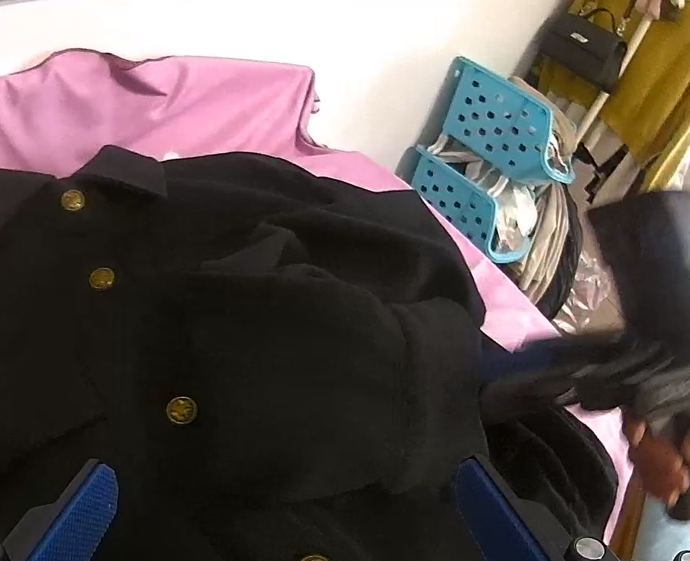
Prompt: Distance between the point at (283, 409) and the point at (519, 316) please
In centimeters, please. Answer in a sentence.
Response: The actual distance between the point at (283, 409) and the point at (519, 316) is close to 29 cm.

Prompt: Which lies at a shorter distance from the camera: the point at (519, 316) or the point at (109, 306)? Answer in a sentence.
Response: Between the point at (109, 306) and the point at (519, 316), the nearer to the camera turns out to be the point at (109, 306).

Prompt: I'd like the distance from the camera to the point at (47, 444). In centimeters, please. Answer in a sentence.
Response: The point at (47, 444) appears at a camera distance of 14 cm.

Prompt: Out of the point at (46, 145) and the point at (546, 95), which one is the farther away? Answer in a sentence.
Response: Given the point at (46, 145) and the point at (546, 95), the farther one from the lens is the point at (546, 95).

